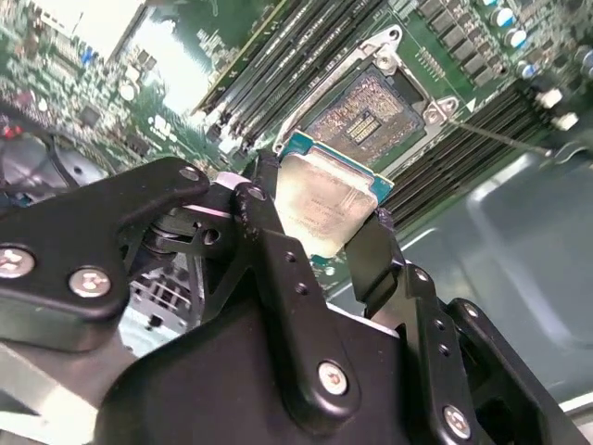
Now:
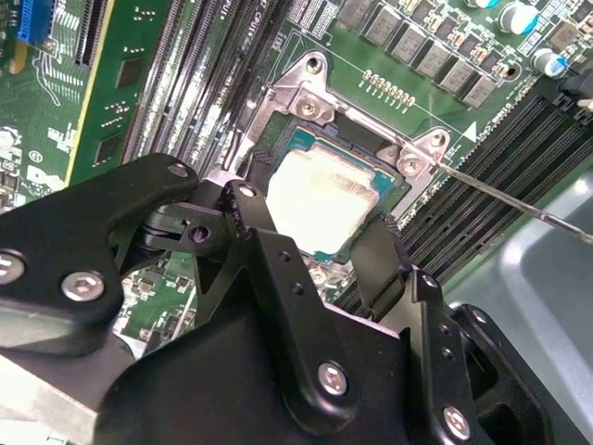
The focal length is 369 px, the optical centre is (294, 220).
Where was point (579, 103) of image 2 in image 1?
[537, 95]
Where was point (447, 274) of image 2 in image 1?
[429, 207]
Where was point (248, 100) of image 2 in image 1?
[345, 47]
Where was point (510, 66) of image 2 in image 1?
[503, 67]
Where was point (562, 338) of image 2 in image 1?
[500, 240]
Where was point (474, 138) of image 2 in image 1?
[472, 109]
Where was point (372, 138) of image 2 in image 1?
[413, 93]
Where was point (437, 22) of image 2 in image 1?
[471, 28]
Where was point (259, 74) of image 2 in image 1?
[358, 31]
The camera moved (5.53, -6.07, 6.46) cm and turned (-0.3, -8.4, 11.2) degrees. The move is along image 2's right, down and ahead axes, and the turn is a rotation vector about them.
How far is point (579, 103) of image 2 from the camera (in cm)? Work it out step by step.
Same point in image 1: (537, 95)
Lens distortion: small
With the camera's turn undone = (537, 95) rotated by (0.3, 8.4, -11.2) degrees = (590, 23)
Shift in y = 23 - 103 = -80 px
Pixels from centre = 23 - 220 = -197 px
Depth = (focal length × move down - pixels from centre × move ahead) / shift = (369 × (-6.07) - (-197) × 6.46) / (-80) = (-2239.83 - (-1272.62)) / (-80) = -967.21 / (-80) = 12.1 cm
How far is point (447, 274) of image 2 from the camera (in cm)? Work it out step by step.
Same point in image 1: (429, 207)
Lens distortion: small
With the camera's turn undone = (429, 207) rotated by (0.3, 8.4, -11.2) degrees = (488, 171)
Shift in y = 171 - 274 = -103 px
Pixels from centre = 171 - 220 = -49 px
Depth = (focal length × move down - pixels from centre × move ahead) / shift = (369 × (-6.07) - (-49) × 6.46) / (-103) = (-2239.83 - (-316.54)) / (-103) = -1923.29 / (-103) = 18.7 cm
